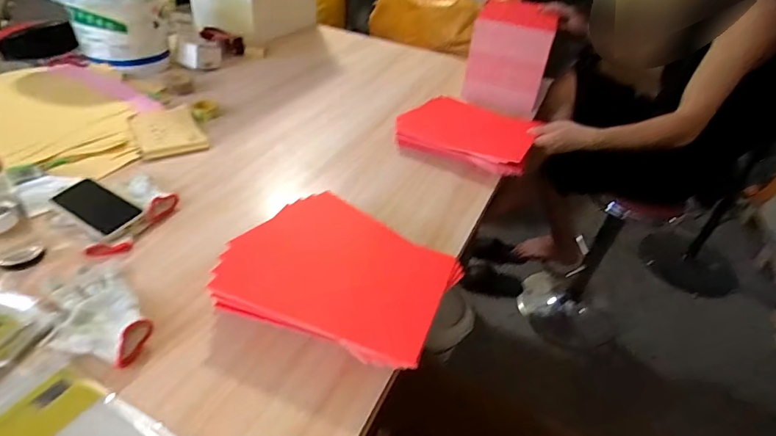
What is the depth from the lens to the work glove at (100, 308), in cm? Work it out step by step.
Edges: (54, 328), (152, 328)
Real size across the view ≈ 13.1 cm
Size in the image = 152 - 54 = 98 px
Focal length ≈ 450 px
Depth = focal length · real size / size in the image = 450 · 13.1 / 98 = 60.2 cm
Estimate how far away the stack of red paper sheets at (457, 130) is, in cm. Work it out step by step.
Edges: (398, 115), (527, 153)
Real size across the view ≈ 32.0 cm
Size in the image = √((527 - 398)² + (153 - 115)²) = 134 px
Depth = focal length · real size / size in the image = 450 · 32.0 / 134 = 107.5 cm
